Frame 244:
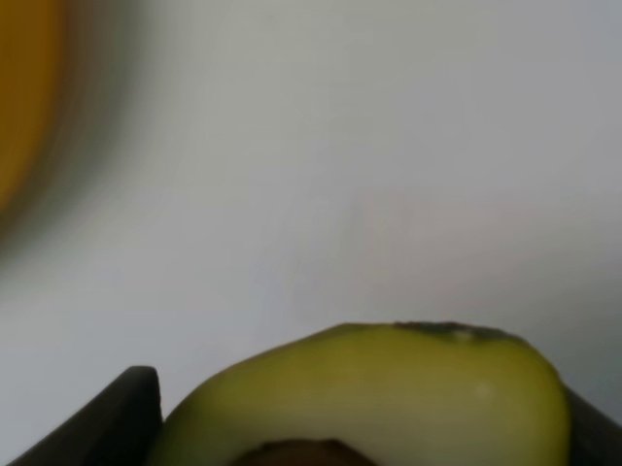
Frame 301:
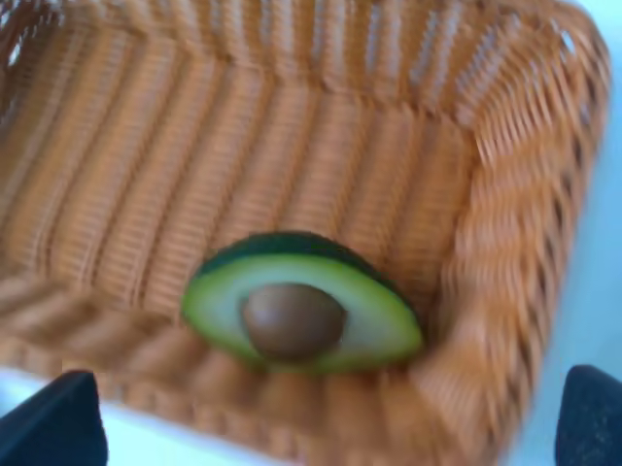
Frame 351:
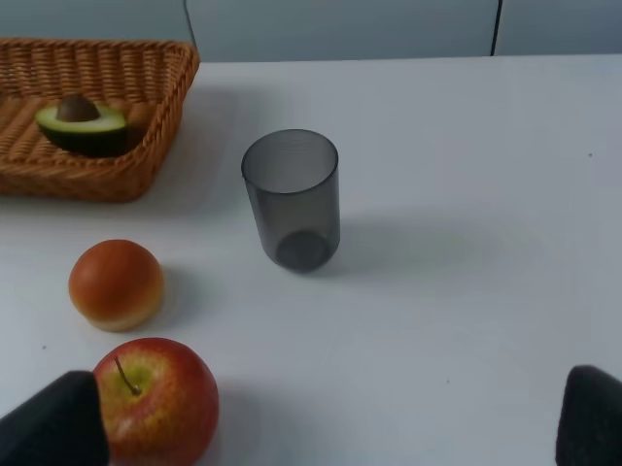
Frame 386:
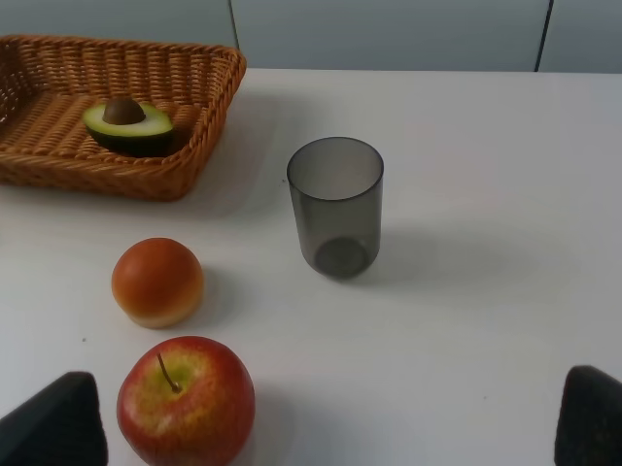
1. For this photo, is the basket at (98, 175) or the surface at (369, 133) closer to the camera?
the basket at (98, 175)
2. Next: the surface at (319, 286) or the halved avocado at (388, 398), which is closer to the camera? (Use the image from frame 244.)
the halved avocado at (388, 398)
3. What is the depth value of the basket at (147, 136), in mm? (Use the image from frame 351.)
490 millimetres
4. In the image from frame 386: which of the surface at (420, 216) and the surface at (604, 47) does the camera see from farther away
the surface at (604, 47)
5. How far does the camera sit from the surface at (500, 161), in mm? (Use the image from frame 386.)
547 millimetres
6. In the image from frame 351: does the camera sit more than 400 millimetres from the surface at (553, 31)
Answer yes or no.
yes
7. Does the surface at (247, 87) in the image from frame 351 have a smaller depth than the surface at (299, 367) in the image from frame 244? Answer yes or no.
no
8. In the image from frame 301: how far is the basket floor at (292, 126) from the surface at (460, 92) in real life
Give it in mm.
76 millimetres
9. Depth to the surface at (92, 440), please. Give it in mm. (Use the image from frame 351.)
113 millimetres
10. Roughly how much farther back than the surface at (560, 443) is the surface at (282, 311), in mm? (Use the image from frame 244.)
88 millimetres
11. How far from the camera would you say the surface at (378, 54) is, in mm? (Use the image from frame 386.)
851 millimetres
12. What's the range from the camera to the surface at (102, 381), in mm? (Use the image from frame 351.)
343 millimetres
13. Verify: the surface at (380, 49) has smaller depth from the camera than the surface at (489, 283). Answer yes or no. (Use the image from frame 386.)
no
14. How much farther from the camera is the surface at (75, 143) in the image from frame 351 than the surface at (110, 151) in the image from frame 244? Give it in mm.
382 millimetres
